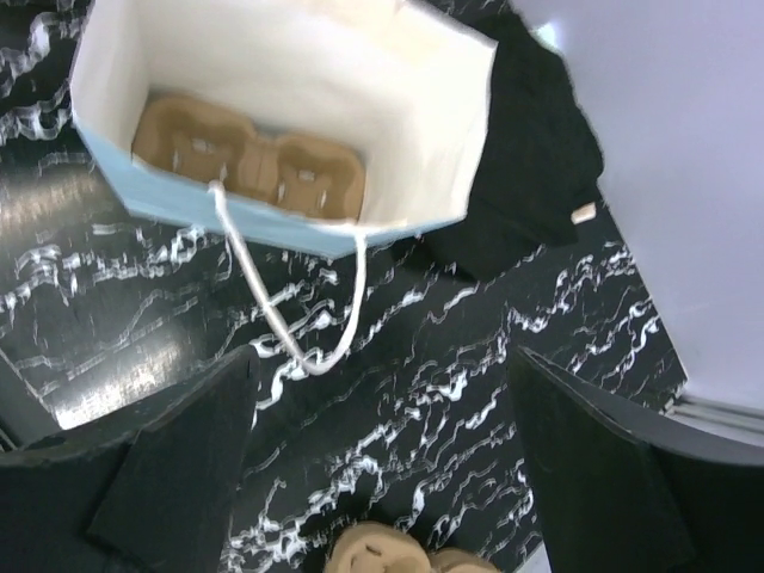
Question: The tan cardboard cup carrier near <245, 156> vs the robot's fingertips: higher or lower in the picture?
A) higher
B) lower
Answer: A

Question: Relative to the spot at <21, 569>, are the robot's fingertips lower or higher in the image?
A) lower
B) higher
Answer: B

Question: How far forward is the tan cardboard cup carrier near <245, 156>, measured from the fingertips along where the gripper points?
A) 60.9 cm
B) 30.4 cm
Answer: B

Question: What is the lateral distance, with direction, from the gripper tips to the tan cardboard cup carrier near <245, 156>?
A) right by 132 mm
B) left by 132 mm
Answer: B

